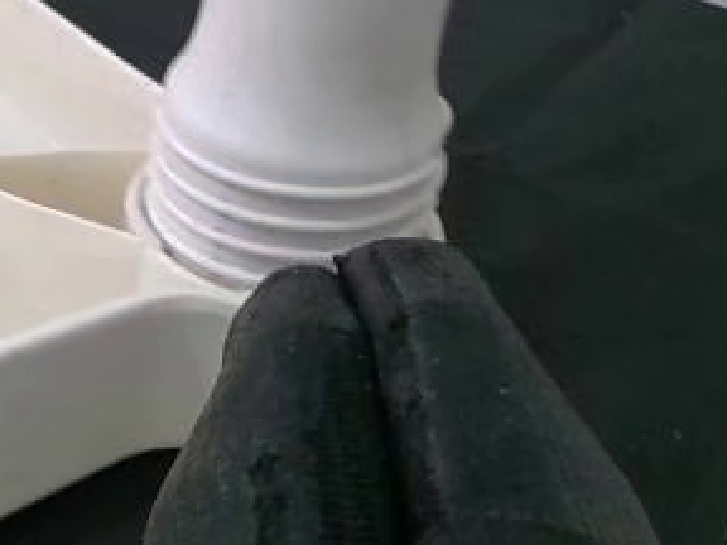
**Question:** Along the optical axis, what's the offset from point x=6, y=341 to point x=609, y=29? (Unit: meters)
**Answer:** Point x=609, y=29 is 0.243 metres farther back.

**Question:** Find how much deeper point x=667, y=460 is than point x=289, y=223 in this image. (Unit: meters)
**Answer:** by 0.044 metres

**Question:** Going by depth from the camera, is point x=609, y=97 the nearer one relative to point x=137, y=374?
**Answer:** No.

